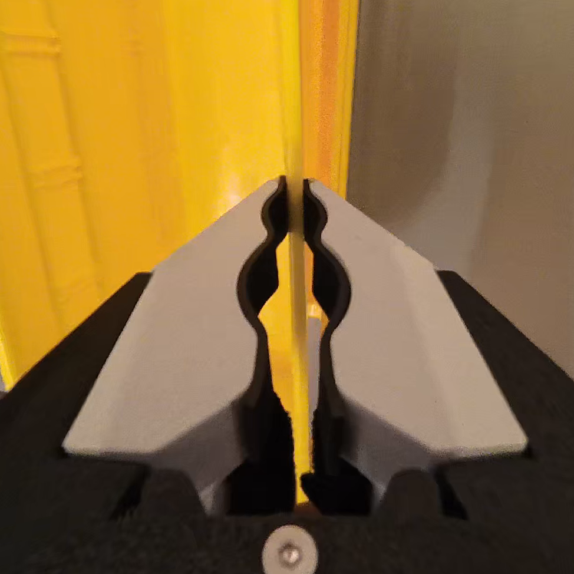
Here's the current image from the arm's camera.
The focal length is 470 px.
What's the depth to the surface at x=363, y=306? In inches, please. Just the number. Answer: 3.4
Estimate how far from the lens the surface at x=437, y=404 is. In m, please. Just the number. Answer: 0.072
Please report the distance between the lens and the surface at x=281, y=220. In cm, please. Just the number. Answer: 12.5
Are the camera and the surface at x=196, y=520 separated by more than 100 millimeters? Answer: no
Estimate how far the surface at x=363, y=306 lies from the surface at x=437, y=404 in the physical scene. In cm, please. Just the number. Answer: 2.3
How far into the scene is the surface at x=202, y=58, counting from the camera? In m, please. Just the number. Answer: 0.203
